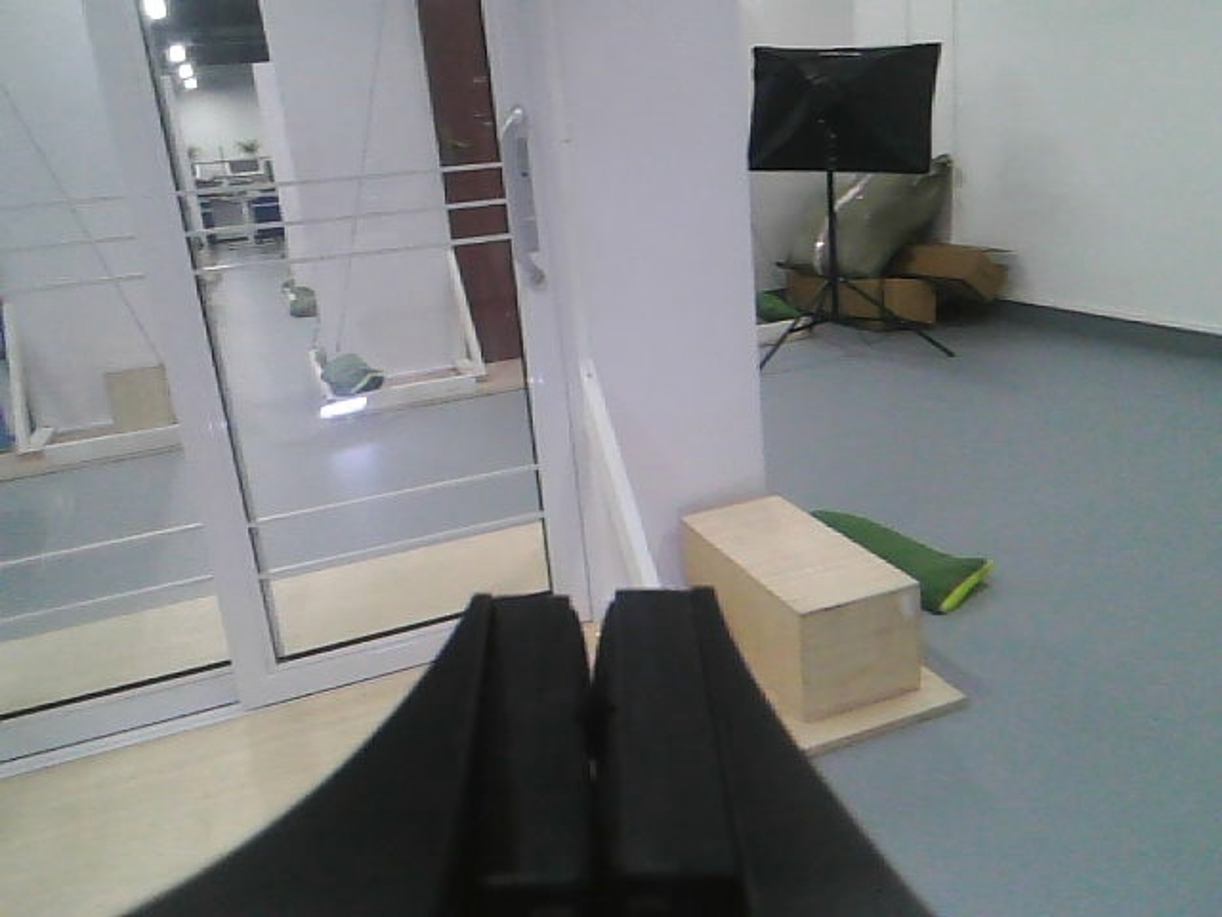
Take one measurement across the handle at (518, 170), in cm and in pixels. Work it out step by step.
Physical size ≈ 31.2 cm
Endpoints: (511, 110), (531, 283)
Size in pixels = √((531 − 511)² + (283 − 110)²) = 174 px
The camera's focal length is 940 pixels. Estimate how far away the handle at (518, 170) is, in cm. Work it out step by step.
Depth = focal length × physical size / size in pixels = 940 × 31.2 / 174 = 168.6 cm
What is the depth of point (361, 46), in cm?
164.2
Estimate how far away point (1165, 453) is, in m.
2.716
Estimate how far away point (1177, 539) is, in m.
2.208
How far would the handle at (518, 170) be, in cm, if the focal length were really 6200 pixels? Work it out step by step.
Depth = focal length × physical size / size in pixels = 6200 × 31.2 / 174 = 1111.7 cm
